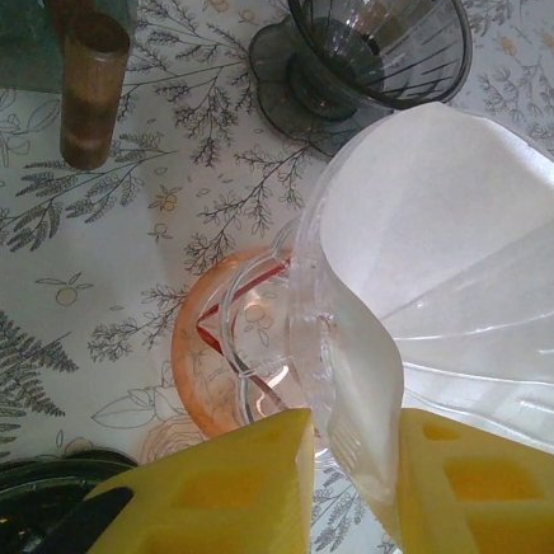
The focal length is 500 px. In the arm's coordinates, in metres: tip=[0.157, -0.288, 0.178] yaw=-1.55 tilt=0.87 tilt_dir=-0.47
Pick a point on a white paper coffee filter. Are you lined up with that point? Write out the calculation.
White paper coffee filter: at (502, 281)
Where the gripper would land if lowered straight down: (354, 431)
Gap right in the picture ~ 0.067 m
Gap up in the picture ~ 0.041 m
Picture right, in the arm's axes = (cos(yaw), sin(yaw)) = (cos(-1.55), sin(-1.55)) = (0.021, -1.000)
Picture up, in the arm's axes = (-sin(yaw), cos(yaw)) = (1.000, 0.021)
Move = gap right * picture right + gap up * picture up = 0.067 * (0.021, -1.000) + 0.041 * (1.000, 0.021) = (0.042, -0.066) m
New position = tip + move = (0.157, -0.288) + (0.042, -0.066) = (0.199, -0.354) m
Length of the move = sqrt(0.042**2 + (-0.066)**2) = 0.078 m
Lined up (within 0.02 m)? 0.078 >= 0.02, so no
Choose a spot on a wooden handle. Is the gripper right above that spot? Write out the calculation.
Wooden handle: at (95, 42)
Where the gripper would land if lowered straight down: (354, 431)
Gap right in the picture ~ -0.056 m
Gap up in the picture ~ 0.116 m
Picture right, in the arm's axes = (cos(yaw), sin(yaw)) = (cos(-1.55), sin(-1.55)) = (0.021, -1.000)
Picture up, in the arm's axes = (-sin(yaw), cos(yaw)) = (1.000, 0.021)
Move = gap right * picture right + gap up * picture up = -0.056 * (0.021, -1.000) + 0.116 * (1.000, 0.021) = (0.115, 0.058) m
New position = tip + move = (0.157, -0.288) + (0.115, 0.058) = (0.272, -0.230) m
Length of the move = sqrt(0.115**2 + 0.058**2) = 0.129 m
Lined up (within 0.02 m)? 0.129 >= 0.02, so no
